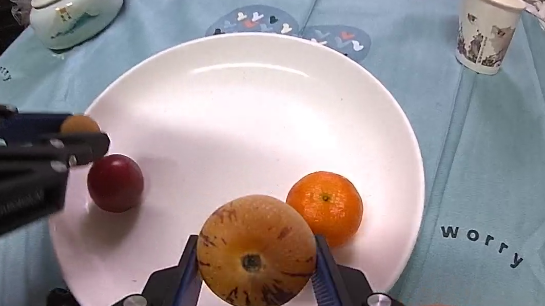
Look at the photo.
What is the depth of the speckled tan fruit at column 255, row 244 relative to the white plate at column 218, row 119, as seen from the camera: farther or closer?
closer

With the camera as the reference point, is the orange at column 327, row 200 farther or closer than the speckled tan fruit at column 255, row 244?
farther

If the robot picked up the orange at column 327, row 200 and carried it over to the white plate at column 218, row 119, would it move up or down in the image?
up

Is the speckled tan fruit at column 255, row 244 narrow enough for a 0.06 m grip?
Yep

